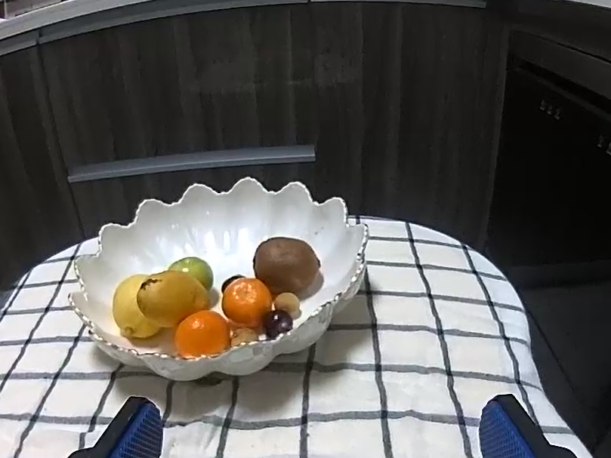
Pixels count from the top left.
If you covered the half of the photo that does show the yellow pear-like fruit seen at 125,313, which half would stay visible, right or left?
Right
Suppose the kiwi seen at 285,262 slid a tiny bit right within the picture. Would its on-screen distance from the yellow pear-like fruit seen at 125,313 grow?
Yes
